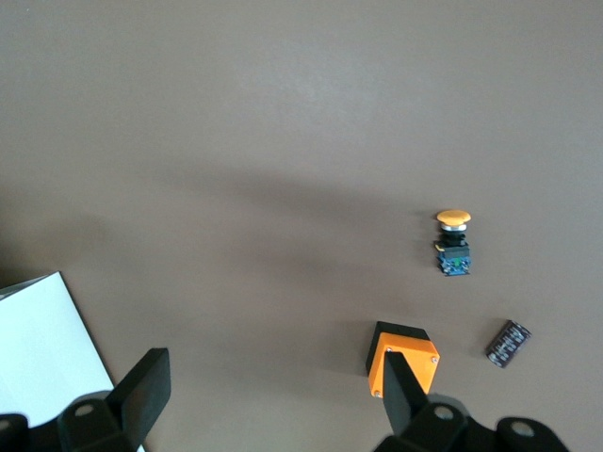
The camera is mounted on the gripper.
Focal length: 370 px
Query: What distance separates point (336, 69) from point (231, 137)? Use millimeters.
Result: It's about 153 millimeters.
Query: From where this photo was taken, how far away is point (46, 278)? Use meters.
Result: Roughly 0.486 meters.
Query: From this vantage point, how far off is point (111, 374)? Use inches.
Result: I'd say 21.8 inches.
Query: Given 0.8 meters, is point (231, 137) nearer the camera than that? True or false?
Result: True
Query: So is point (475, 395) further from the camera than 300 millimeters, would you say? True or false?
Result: True
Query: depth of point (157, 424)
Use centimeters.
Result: 57.5 centimeters from the camera.
